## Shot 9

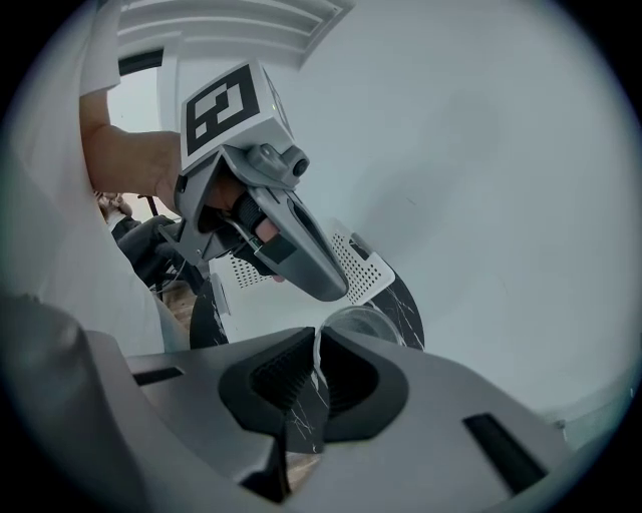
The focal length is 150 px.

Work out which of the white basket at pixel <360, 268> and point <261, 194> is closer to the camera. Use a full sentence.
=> Checking the white basket at pixel <360, 268> against point <261, 194>, the one with less depth is point <261, 194>.
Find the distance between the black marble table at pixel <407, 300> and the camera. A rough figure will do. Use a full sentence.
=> Looking through the camera, the black marble table at pixel <407, 300> is about 55 cm away.
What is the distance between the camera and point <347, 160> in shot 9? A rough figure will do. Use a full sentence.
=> Relative to the camera, point <347, 160> in shot 9 sits at a depth of 69 cm.
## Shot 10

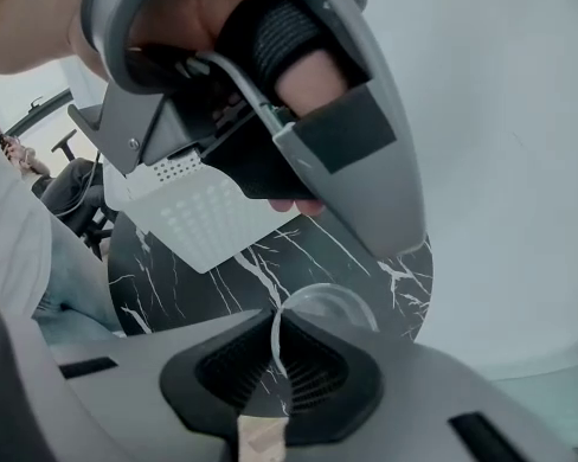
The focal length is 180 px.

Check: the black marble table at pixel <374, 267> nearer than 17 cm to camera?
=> no
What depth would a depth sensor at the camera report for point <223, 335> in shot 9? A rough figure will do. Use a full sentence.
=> Point <223, 335> in shot 9 appears at a camera distance of 33 cm.
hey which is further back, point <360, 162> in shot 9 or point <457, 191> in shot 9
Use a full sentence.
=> Out of point <360, 162> in shot 9 and point <457, 191> in shot 9, the one further from the camera is point <360, 162> in shot 9.
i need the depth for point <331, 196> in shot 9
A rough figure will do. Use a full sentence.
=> The range from the camera to point <331, 196> in shot 9 is 86 cm.
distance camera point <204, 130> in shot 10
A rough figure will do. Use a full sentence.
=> Along the camera's viewing axis, point <204, 130> in shot 10 is 8 cm out.
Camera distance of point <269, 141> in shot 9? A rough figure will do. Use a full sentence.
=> By my estimate, point <269, 141> in shot 9 is 11 cm from the camera.
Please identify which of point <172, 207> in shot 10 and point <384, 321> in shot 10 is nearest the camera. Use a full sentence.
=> Comparing point <172, 207> in shot 10 with point <384, 321> in shot 10, the nearer to the camera is point <172, 207> in shot 10.
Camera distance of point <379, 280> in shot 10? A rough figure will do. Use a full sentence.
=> The depth of point <379, 280> in shot 10 is 32 cm.
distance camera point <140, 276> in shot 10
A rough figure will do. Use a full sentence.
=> The depth of point <140, 276> in shot 10 is 27 cm.
